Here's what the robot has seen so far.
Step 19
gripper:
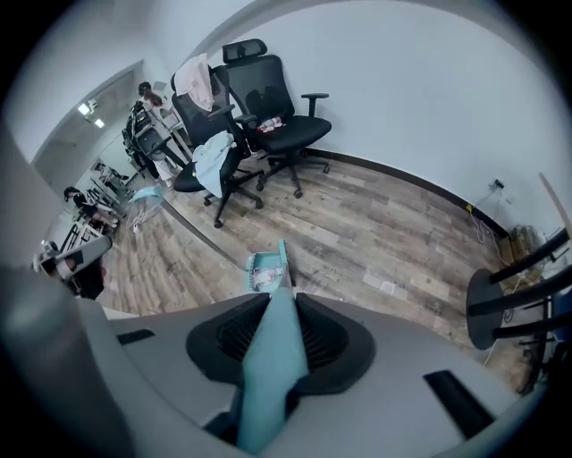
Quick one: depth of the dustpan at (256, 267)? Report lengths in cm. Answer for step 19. The dustpan at (256, 267) sits about 79.9 centimeters away.
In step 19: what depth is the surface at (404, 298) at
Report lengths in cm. It's about 54.0 centimeters away.
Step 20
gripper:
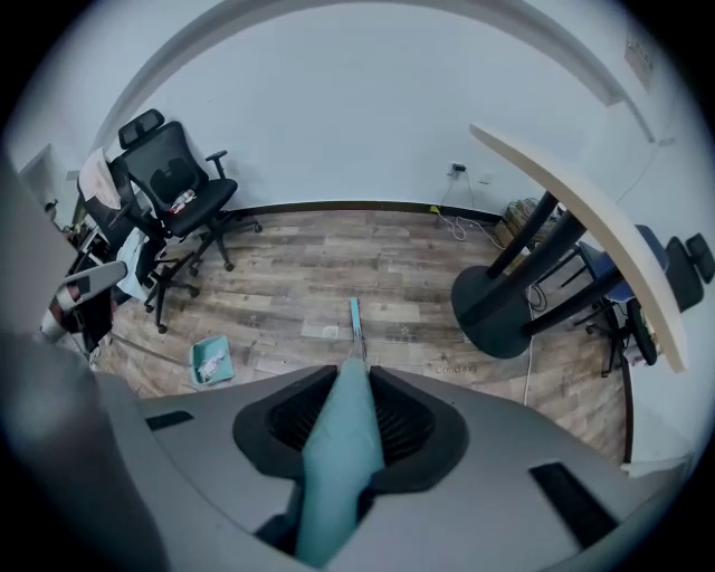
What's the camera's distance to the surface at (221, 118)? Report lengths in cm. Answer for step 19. I'd estimate 77.5 centimeters.
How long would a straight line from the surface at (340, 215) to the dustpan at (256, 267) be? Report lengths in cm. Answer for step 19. Roughly 65.7 centimeters.
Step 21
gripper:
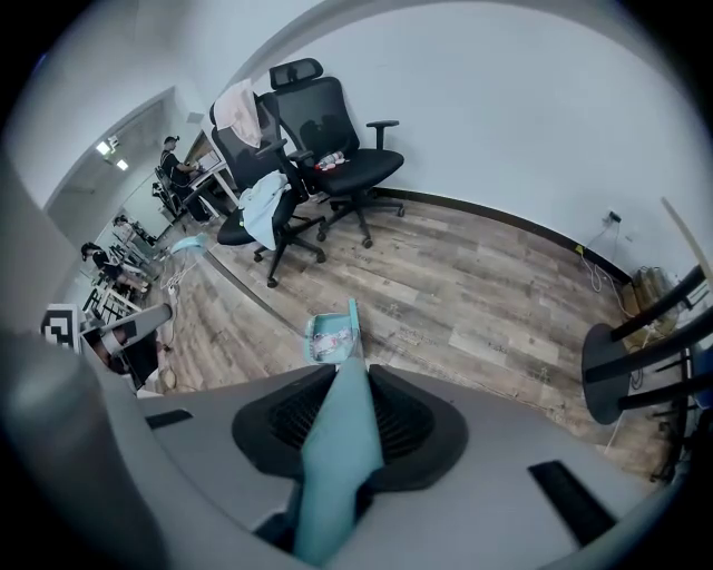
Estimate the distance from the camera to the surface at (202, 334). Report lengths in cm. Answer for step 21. Around 104.5 centimeters.
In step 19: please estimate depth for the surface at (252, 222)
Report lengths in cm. About 103.0 centimeters.
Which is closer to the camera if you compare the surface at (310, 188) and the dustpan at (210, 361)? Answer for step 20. The dustpan at (210, 361) is in front.
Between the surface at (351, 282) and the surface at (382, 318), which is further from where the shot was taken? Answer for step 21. the surface at (351, 282)
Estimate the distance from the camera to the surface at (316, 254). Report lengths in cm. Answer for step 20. 105.7 centimeters.
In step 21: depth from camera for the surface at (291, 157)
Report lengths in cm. Close to 66.2 centimeters.
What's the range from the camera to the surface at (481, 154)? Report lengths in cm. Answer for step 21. Looks like 71.8 centimeters.
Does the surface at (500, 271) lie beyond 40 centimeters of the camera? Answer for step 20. yep
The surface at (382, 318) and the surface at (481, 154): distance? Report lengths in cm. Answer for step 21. Around 113.9 centimeters, point to point.
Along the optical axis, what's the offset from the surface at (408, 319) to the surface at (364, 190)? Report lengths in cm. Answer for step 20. The surface at (364, 190) is farther by 32.7 centimeters.
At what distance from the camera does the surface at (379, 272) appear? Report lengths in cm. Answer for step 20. The depth is 95.9 centimeters.
